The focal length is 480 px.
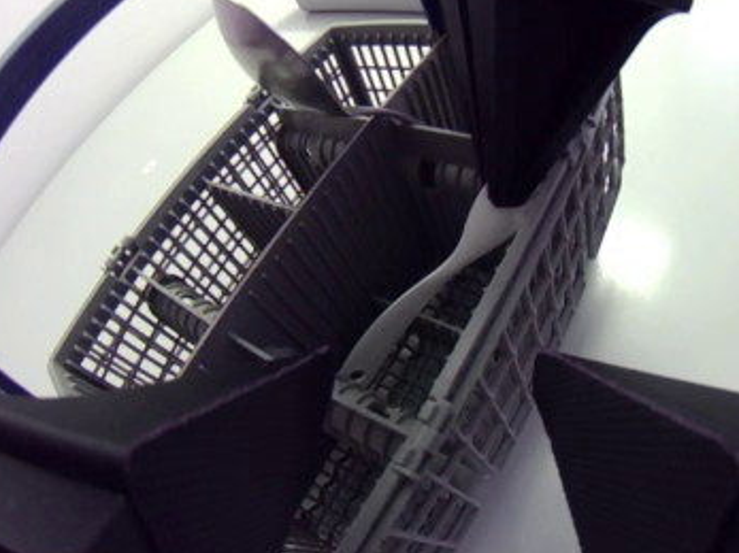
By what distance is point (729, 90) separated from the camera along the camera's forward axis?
26.5cm

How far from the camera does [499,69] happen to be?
102 millimetres

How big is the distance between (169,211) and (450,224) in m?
0.139

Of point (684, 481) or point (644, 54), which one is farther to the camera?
point (644, 54)

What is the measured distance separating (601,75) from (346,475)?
197mm

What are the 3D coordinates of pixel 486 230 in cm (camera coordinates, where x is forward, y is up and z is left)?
(15.2, 1.5, -3.8)

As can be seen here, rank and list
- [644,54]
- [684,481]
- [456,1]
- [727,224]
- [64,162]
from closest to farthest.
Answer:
1. [684,481]
2. [456,1]
3. [727,224]
4. [644,54]
5. [64,162]

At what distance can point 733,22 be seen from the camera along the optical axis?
0.302 meters

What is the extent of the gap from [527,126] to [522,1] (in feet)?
0.109

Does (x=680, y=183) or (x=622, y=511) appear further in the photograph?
(x=680, y=183)

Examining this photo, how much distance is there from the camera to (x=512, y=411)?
0.556 ft

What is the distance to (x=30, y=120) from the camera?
56.3 centimetres

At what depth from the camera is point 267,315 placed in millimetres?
181

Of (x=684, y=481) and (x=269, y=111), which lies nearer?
(x=684, y=481)

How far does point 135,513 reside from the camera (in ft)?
0.145

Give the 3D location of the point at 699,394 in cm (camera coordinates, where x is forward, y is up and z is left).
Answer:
(5.6, -1.8, -4.7)

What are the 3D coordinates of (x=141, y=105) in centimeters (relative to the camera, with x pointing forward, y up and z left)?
(60.9, 23.6, 33.5)

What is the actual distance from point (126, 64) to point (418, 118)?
680 mm

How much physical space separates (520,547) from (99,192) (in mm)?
548

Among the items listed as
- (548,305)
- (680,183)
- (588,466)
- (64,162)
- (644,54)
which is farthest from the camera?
(64,162)

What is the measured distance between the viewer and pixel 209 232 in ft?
0.786

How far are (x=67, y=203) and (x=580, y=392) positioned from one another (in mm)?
631

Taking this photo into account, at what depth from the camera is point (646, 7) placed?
0.085 meters
